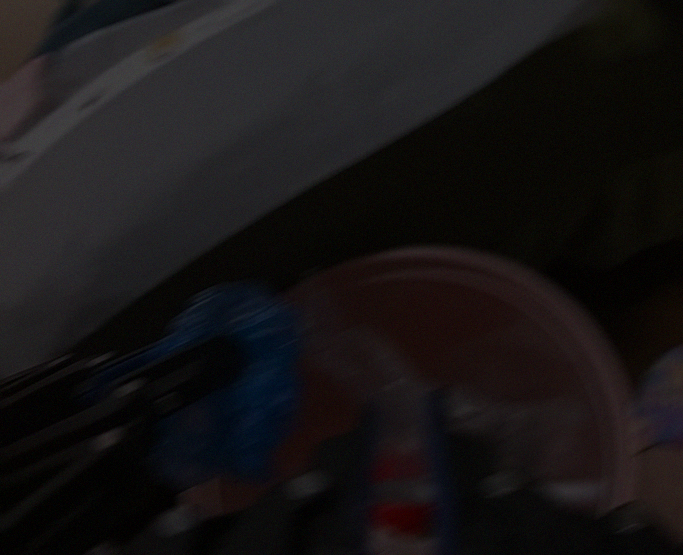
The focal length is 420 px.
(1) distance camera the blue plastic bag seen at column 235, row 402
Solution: ~14.6 cm
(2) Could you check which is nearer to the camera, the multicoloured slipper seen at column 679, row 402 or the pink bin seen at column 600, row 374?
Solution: the pink bin
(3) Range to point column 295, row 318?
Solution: ~15.8 cm
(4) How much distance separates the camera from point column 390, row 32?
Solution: ~24.0 cm
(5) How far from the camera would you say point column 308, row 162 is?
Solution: ~23.1 cm
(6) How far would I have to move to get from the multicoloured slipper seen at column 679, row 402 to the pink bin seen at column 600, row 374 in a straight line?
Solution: ~21.3 cm
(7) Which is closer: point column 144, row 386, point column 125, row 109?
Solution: point column 144, row 386
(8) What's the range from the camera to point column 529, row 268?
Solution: ~37.4 cm
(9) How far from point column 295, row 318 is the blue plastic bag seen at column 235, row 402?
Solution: ~3.9 cm
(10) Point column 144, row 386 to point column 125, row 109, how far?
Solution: ~45.4 cm
